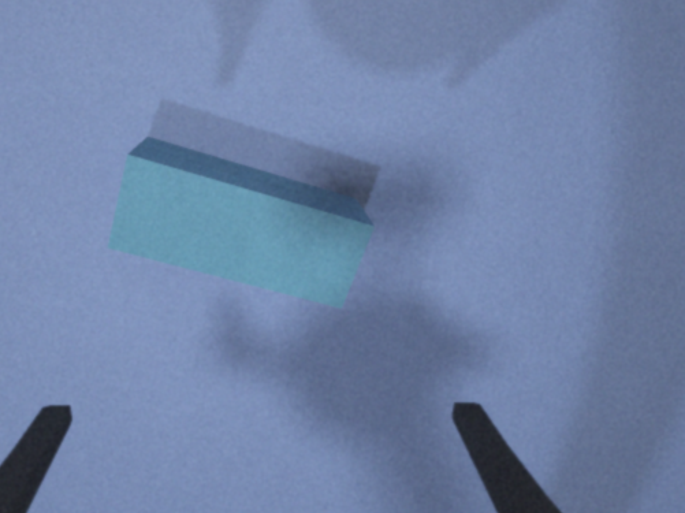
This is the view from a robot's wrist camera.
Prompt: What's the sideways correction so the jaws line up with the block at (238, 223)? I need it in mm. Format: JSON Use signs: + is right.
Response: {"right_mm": -12}

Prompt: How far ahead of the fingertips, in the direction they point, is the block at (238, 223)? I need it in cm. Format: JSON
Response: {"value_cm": 11.0}

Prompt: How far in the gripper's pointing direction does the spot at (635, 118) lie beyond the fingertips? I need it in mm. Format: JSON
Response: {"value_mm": 159}

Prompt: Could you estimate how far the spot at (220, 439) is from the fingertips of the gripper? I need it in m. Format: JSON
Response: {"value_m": 0.217}

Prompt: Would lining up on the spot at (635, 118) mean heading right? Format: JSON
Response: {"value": true}

